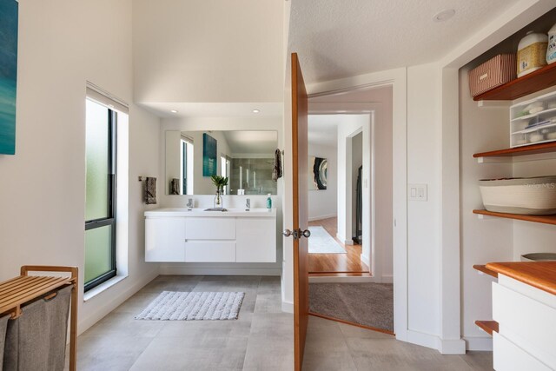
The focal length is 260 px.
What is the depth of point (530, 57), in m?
1.351
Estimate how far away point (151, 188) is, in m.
3.057
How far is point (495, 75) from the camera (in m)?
1.557
